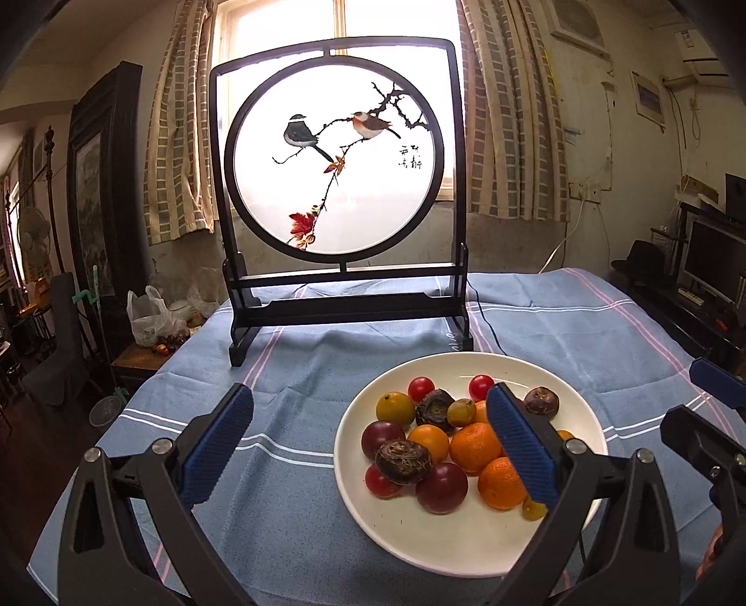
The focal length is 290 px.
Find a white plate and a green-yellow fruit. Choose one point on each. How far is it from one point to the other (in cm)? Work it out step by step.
White plate: pixel (478, 541), depth ≈ 14.9 cm
Green-yellow fruit: pixel (395, 407), depth ≈ 25.1 cm
Difference in the image plane ≈ 10.2 cm
Depth difference = 25.1 − 14.9 = 10.2 cm
Straight-line distance = √(difference in the image plane² + depth difference²) = √(10.2² + 10.2²) = 14.4 cm
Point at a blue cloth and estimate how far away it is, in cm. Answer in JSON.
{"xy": [275, 516], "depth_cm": 18.2}
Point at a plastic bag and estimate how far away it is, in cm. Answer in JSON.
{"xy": [151, 320], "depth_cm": 88.2}
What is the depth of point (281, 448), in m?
0.252
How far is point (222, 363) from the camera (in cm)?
38.5
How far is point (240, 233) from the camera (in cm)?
110.3
